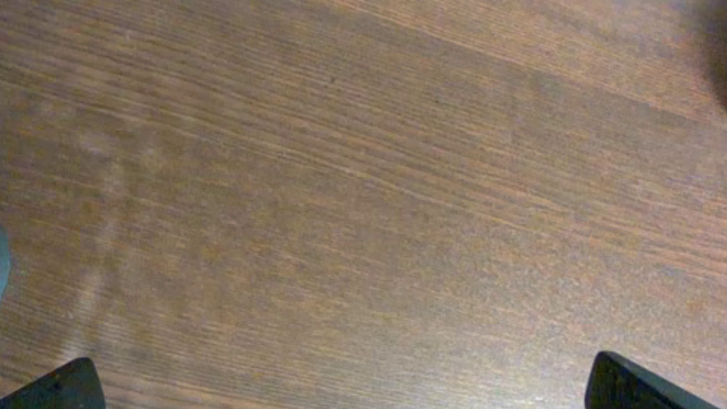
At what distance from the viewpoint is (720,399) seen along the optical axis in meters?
0.330

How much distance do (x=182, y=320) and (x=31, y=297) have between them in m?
0.086

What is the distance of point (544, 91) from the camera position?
329 millimetres

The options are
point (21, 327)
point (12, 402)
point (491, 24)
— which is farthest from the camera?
point (491, 24)

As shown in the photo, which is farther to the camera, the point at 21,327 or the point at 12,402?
the point at 21,327

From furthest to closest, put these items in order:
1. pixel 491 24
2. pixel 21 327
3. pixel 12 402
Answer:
pixel 491 24 → pixel 21 327 → pixel 12 402

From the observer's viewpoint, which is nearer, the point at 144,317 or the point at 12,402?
the point at 12,402

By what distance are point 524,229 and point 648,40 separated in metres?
0.161

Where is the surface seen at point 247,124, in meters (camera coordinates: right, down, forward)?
(-0.071, -0.048, 0.298)

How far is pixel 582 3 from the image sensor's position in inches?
13.32

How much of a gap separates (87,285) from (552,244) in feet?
0.937

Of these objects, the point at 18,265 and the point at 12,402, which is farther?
the point at 18,265

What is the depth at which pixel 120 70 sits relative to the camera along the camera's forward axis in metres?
0.290

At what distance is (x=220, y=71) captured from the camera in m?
0.298

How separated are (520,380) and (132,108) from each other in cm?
29.1

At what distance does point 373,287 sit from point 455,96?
5.22 inches

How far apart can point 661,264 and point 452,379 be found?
0.530ft

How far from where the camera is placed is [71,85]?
28.5cm

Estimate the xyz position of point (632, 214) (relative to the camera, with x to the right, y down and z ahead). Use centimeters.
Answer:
(17.9, 0.7, 33.1)

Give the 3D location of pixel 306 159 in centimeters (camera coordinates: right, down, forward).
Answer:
(-3.5, -2.7, 30.2)

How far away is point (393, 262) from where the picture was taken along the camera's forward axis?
0.305m

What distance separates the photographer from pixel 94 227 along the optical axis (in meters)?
0.280

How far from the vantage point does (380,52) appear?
12.38 inches
